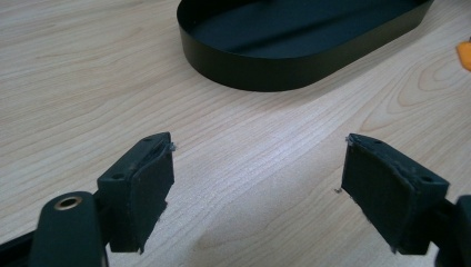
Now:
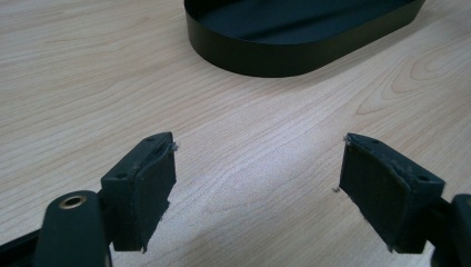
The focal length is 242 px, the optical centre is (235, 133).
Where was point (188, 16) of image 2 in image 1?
[180, 28]
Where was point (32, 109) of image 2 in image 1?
[18, 132]
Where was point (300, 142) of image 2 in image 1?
[300, 165]
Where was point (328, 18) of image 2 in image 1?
[329, 24]
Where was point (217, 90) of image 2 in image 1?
[212, 107]
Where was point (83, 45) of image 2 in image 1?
[74, 59]
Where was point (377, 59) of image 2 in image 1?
[381, 68]
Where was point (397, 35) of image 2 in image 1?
[402, 40]
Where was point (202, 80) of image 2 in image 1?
[197, 96]
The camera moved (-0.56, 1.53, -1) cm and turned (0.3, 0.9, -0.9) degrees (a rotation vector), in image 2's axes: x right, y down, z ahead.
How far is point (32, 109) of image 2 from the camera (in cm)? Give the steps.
In image 1: (18, 132)
Lens distortion: small
With the camera's turn undone = (18, 132) rotated by (-0.3, -0.9, 0.9) degrees = (11, 130)
Shift in x = 11 − 32 = -21 px
Pixels from centre = 11 − 235 = -224 px
Depth = (focal length × move right − pixels from centre × move ahead) ÷ shift = (242 × (-0.56) − (-224) × (-1)) ÷ (-21) = (-135.52 − 224) ÷ (-21) = -359.52 ÷ (-21) = 17.1 cm
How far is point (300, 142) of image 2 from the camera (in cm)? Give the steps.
In image 1: (300, 165)
Lens distortion: small
With the camera's turn undone = (300, 165) rotated by (-0.3, -0.9, 0.9) degrees = (295, 167)
Shift in y = 167 − 142 = 25 px
Pixels from centre = 167 − 133 = 34 px
Depth = (focal length × move down − pixels from centre × move ahead) ÷ shift = (242 × 1.53 − 34 × (-1)) ÷ 25 = (370.26 − (-34)) ÷ 25 = 404.26 ÷ 25 = 16.2 cm
